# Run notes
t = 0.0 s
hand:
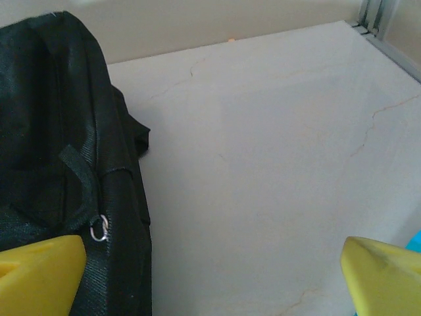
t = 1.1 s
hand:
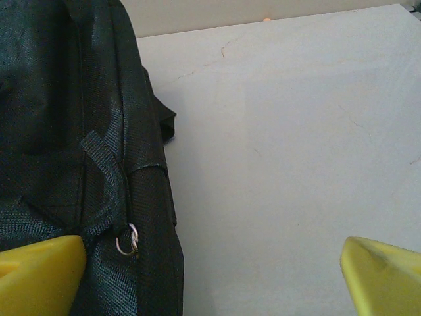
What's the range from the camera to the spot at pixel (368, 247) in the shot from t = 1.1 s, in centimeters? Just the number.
8
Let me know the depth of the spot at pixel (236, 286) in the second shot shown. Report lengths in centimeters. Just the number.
15
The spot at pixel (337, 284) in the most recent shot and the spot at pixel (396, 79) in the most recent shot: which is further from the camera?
spot at pixel (396, 79) in the most recent shot
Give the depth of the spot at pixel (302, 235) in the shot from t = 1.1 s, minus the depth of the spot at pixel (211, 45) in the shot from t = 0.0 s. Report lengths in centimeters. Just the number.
-24
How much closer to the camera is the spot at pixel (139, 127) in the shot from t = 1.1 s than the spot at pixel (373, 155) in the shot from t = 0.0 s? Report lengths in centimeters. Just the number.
9
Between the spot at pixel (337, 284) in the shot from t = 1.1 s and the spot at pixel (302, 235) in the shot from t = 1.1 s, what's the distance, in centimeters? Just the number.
3
